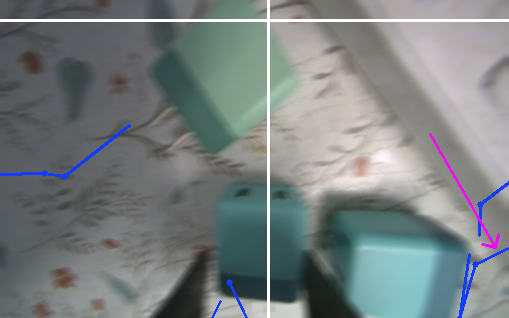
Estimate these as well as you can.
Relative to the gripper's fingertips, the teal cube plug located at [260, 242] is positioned 0.1 in to the right, 1.0 in up and 0.3 in back.
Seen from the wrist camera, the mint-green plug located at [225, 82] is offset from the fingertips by 0.4 in to the left.
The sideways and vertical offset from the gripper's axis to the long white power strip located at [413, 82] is 2.1 in to the right and 3.2 in up.
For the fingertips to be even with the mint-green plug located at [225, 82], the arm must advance 0.3 in.
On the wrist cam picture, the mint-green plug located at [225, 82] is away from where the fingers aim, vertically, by 3.2 in up.
